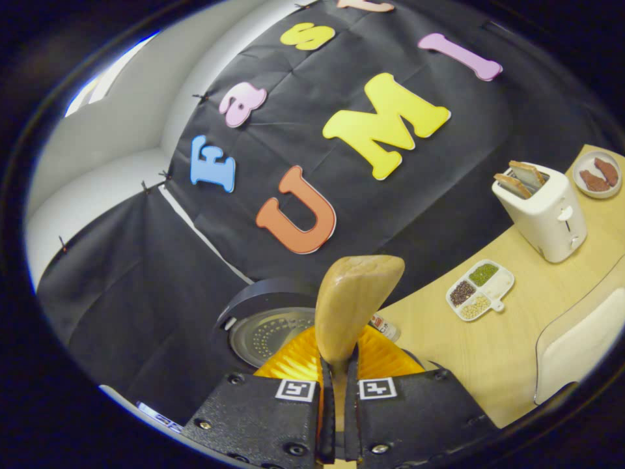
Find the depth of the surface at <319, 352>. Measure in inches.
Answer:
The camera is 3.8 in from the surface at <319, 352>.
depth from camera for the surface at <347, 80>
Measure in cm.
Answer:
Roughly 51.0 cm.
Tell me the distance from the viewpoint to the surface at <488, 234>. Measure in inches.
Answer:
The surface at <488, 234> sits about 19.5 in away.
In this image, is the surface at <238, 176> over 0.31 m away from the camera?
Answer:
Yes
